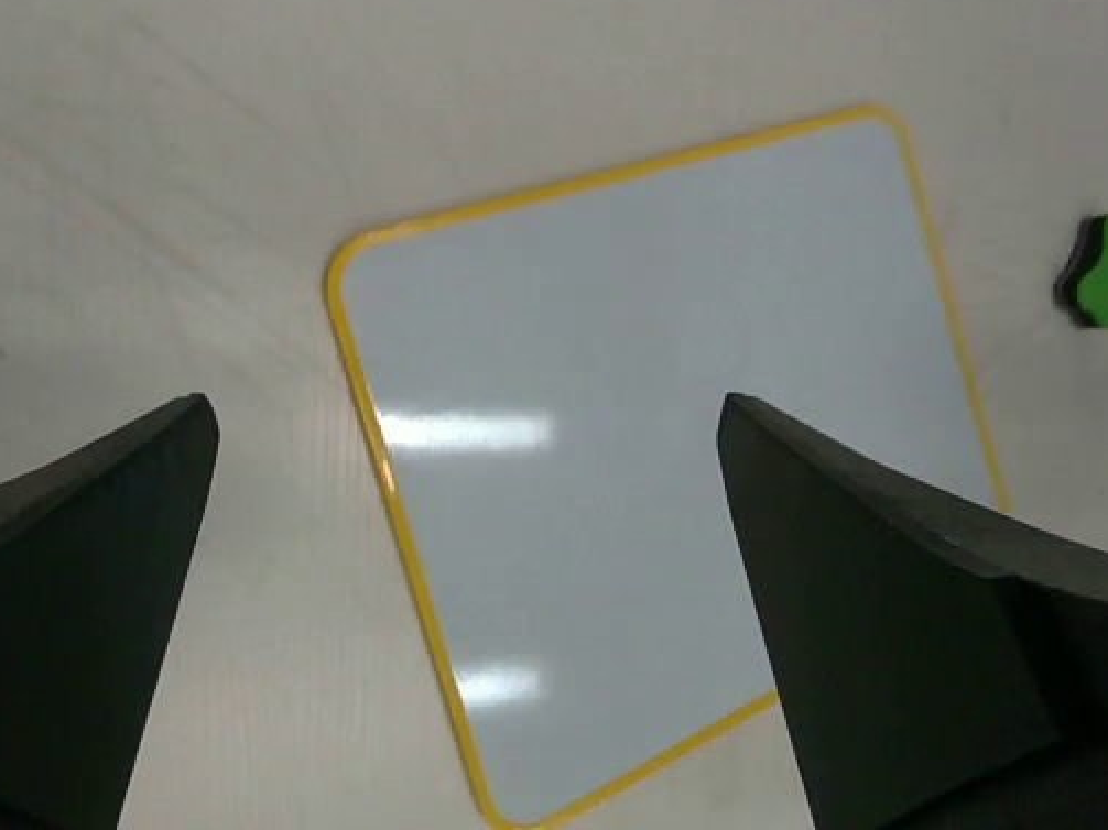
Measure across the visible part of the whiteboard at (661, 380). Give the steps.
Actual size ≈ 27.6 cm
Edges: (603, 173), (755, 711)
Apparent size = √((755 - 603)² + (711 - 173)²) = 559 px
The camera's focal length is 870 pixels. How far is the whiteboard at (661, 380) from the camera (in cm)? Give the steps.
Distance = focal length × actual size / apparent size = 870 × 27.6 / 559 = 43.0 cm
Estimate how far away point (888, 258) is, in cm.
47.7
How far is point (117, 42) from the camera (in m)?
0.346
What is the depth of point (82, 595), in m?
0.100
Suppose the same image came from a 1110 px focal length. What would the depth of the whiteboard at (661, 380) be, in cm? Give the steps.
Distance = focal length × actual size / apparent size = 1110 × 27.6 / 559 = 54.8 cm
